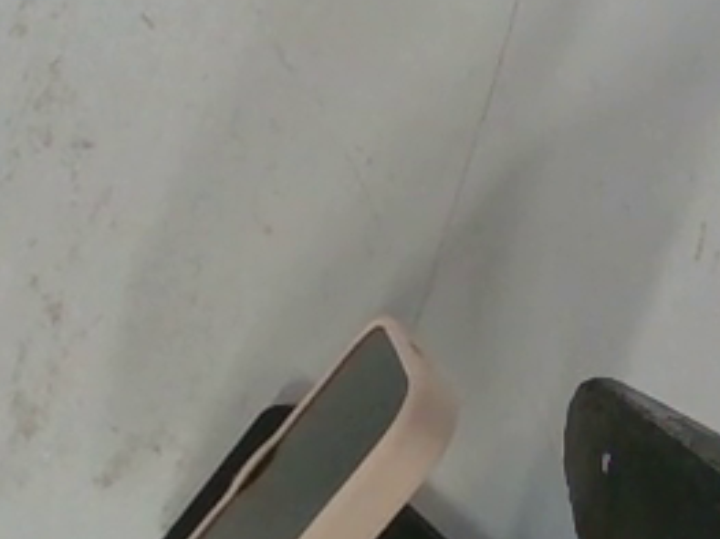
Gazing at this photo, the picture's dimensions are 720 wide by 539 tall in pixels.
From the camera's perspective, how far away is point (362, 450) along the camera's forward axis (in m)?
0.235

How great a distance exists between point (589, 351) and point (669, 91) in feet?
0.242

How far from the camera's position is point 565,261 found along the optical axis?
33.6 centimetres

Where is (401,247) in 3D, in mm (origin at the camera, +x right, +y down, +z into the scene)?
(11, -6, 351)

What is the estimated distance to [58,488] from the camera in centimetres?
38.1

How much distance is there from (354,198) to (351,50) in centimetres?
4.6

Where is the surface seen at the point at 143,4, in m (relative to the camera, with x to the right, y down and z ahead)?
(-0.073, -0.089, 0.388)

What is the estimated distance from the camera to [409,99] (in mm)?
355

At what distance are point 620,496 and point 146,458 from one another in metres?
0.261

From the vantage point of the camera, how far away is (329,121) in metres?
0.363

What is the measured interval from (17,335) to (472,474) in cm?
16.1

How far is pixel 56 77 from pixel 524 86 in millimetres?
160

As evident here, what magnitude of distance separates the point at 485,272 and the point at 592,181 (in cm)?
3.8

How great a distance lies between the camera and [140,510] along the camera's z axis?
14.61 inches

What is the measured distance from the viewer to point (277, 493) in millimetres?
266

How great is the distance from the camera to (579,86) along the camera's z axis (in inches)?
13.37

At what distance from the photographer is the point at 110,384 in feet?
1.242

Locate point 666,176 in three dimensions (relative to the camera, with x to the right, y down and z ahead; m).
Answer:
(0.081, -0.025, 0.330)
